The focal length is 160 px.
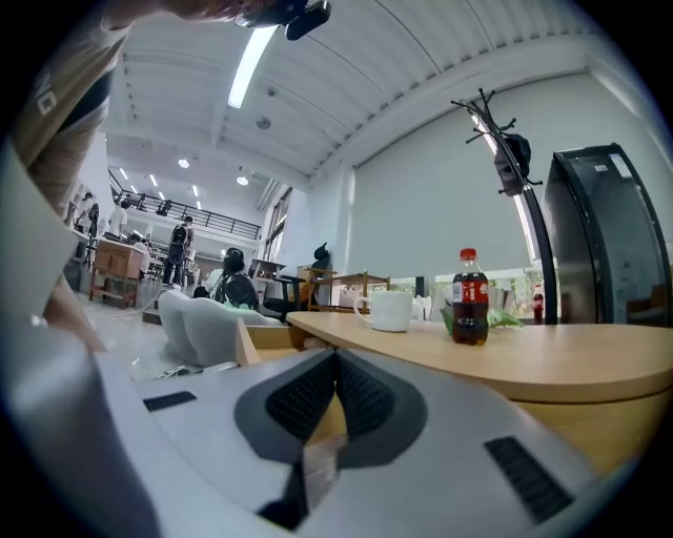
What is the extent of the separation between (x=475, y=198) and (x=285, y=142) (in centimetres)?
290.9

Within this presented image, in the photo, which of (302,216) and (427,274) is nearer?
(427,274)

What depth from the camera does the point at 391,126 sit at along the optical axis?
1.601m

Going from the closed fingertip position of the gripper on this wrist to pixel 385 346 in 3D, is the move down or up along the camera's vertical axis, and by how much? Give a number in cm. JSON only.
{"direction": "down", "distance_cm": 5.9}

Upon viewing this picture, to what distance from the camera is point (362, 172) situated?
221.5 cm

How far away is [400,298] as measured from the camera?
32.6cm

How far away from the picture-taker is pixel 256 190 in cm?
687.0

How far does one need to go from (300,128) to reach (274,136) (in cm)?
48.4

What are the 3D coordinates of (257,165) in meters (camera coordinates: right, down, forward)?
(-1.530, -1.953, 2.459)

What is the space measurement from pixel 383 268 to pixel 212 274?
63.35 inches

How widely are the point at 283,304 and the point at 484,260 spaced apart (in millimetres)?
1733

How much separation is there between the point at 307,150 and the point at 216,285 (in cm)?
269.3

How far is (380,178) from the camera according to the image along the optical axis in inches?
74.00

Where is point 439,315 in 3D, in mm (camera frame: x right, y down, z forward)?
(627, 289, 879)

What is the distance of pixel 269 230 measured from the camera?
6561 millimetres

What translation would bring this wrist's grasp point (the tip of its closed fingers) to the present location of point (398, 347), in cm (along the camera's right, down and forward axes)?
(9.3, 6.1, 10.4)

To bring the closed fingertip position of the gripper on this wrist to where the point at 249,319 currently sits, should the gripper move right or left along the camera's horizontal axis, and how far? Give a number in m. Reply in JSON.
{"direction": "left", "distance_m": 0.517}

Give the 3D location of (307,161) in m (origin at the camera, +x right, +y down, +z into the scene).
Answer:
(-0.612, -2.115, 2.707)

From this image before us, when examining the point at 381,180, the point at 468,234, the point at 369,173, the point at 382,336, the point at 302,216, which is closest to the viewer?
the point at 382,336

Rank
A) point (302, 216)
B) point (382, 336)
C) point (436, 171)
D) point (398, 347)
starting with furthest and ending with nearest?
point (302, 216) → point (436, 171) → point (382, 336) → point (398, 347)

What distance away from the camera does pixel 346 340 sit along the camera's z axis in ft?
0.789

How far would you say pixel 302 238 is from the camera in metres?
2.910

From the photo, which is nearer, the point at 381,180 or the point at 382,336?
the point at 382,336

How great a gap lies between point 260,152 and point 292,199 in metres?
1.694

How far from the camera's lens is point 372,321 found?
14.01 inches

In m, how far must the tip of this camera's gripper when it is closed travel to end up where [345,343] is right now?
0.149
